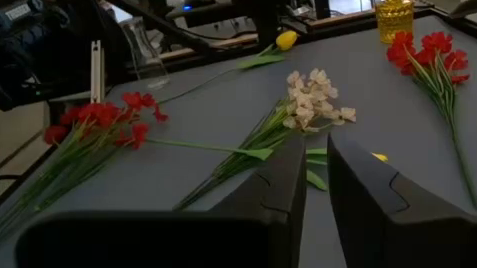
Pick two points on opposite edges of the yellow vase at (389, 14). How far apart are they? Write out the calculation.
Actual size ≈ 6.5 cm
Edge pixels: (376, 14), (412, 14)
Apparent size = 412 - 376 = 36 px
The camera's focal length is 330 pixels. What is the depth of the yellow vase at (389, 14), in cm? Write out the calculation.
Distance = focal length × actual size / apparent size = 330 × 6.5 / 36 = 59.6 cm
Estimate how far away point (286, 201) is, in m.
0.062
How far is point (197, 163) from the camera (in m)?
0.403
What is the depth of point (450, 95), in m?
0.407
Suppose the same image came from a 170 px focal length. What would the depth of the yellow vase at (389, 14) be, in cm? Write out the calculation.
Distance = focal length × actual size / apparent size = 170 × 6.5 / 36 = 30.7 cm
